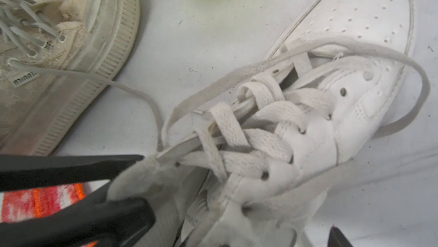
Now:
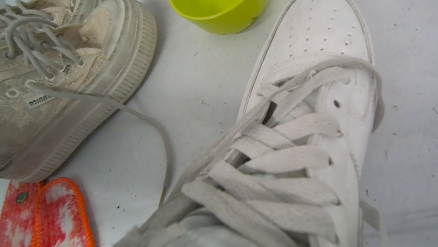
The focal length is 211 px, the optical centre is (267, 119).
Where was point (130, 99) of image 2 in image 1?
[118, 74]
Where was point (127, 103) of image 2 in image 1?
[116, 79]
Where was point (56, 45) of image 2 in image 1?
[36, 21]
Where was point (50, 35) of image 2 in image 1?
[29, 12]
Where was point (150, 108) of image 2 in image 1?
[138, 81]
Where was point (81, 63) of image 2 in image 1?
[62, 38]
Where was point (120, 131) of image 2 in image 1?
[110, 108]
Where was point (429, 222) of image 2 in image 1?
[426, 162]
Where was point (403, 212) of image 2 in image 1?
[399, 156]
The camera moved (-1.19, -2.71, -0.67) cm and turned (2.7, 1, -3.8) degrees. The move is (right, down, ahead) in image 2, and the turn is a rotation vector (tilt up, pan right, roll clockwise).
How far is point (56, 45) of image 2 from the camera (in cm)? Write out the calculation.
In image 1: (36, 21)
Lens distortion: small, but non-square pixels can throw off triangulation
Estimated depth ≈ 23.1 cm
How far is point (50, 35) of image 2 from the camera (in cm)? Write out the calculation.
In image 1: (29, 12)
Lens distortion: small, but non-square pixels can throw off triangulation
Estimated depth ≈ 23.1 cm
